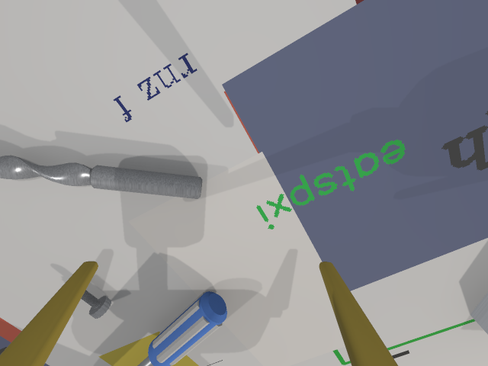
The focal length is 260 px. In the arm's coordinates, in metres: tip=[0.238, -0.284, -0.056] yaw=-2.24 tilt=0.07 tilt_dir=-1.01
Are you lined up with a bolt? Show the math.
Bolt: at (97, 304)
Going straight down, the gripper lands at: (213, 223)
Offset right in the picture ~ -0.069 m
Offset up in the picture ~ -0.053 m
Picture right, in the arm's axes = (cos(yaw), sin(yaw)) = (cos(-2.24), sin(-2.24)) = (-0.620, -0.784)
Picture up, in the arm's axes = (-sin(yaw), cos(yaw)) = (0.784, -0.620)
Move = offset right * picture right + offset up * picture up = -0.069 * (-0.620, -0.784) + (-0.053) * (0.784, -0.620) = (0.001, 0.087) m
Goal = tip + move = (0.238, -0.284) + (0.001, 0.087) = (0.239, -0.197) m
Distance to move = sqrt(0.001**2 + 0.087**2) = 0.087 m
Lined up (within 0.02 m)? 0.087 >= 0.02, so no
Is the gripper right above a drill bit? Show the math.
Drill bit: at (104, 178)
Going straight down, the gripper lands at: (213, 223)
Offset right in the picture ~ -0.045 m
Offset up in the picture ~ 0.032 m
Picture right, in the arm's axes = (cos(yaw), sin(yaw)) = (cos(-2.24), sin(-2.24)) = (-0.620, -0.784)
Picture up, in the arm's axes = (-sin(yaw), cos(yaw)) = (0.784, -0.620)
Move = offset right * picture right + offset up * picture up = -0.045 * (-0.620, -0.784) + 0.032 * (0.784, -0.620) = (0.053, 0.015) m
Goal = tip + move = (0.238, -0.284) + (0.053, 0.015) = (0.291, -0.269) m
Distance to move = sqrt(0.053**2 + 0.015**2) = 0.055 m
Lined up (within 0.02 m)? 0.055 >= 0.02, so no
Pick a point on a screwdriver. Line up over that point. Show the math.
Screwdriver: at (187, 330)
Going straight down, the gripper lands at: (213, 223)
Offset right in the picture ~ -0.016 m
Offset up in the picture ~ -0.062 m
Picture right, in the arm's axes = (cos(yaw), sin(yaw)) = (cos(-2.24), sin(-2.24)) = (-0.620, -0.784)
Picture up, in the arm's axes = (-sin(yaw), cos(yaw)) = (0.784, -0.620)
Move = offset right * picture right + offset up * picture up = -0.016 * (-0.620, -0.784) + (-0.062) * (0.784, -0.620) = (-0.039, 0.051) m
Goal = tip + move = (0.238, -0.284) + (-0.039, 0.051) = (0.199, -0.233) m
Distance to move = sqrt((-0.039)**2 + 0.051**2) = 0.064 m
Already lined up (within 0.02 m)? 0.064 >= 0.02, so no
